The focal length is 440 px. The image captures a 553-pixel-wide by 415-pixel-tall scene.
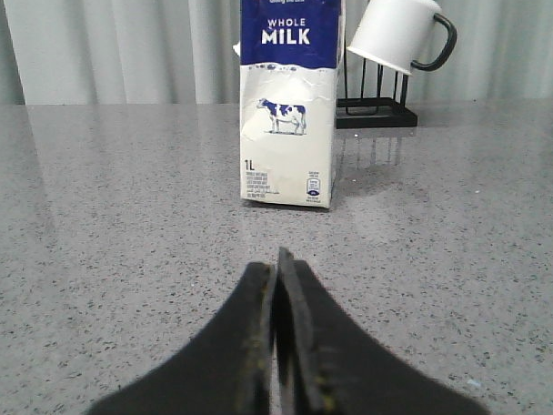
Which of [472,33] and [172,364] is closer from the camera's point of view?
[172,364]

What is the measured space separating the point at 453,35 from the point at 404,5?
0.218 ft

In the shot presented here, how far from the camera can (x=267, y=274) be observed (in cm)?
10.9

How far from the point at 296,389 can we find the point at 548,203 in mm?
364

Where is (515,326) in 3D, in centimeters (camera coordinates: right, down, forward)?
(12.3, 6.1, 23.5)

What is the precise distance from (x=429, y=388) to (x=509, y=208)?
1.119ft

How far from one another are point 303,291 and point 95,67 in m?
0.772

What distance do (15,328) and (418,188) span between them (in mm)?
322

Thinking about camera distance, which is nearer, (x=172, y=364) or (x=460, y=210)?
(x=172, y=364)

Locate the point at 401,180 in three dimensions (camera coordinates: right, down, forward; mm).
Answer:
(119, -26, 423)

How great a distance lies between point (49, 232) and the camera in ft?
1.115

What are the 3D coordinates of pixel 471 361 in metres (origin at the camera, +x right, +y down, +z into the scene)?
(0.091, 0.072, 0.214)

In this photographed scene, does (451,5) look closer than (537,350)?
No

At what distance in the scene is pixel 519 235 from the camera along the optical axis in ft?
1.054

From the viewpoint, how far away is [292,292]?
100mm

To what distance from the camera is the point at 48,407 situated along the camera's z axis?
19.5cm

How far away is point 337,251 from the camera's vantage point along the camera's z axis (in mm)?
306

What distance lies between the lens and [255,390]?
0.064 meters

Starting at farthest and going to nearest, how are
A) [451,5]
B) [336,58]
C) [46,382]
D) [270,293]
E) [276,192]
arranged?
[451,5] > [276,192] > [336,58] > [46,382] > [270,293]

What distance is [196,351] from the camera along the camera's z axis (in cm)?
7.4

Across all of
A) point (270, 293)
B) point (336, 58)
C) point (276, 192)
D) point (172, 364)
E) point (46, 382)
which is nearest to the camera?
point (172, 364)

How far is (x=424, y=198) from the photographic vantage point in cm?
38.3

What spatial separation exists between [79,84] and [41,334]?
623mm
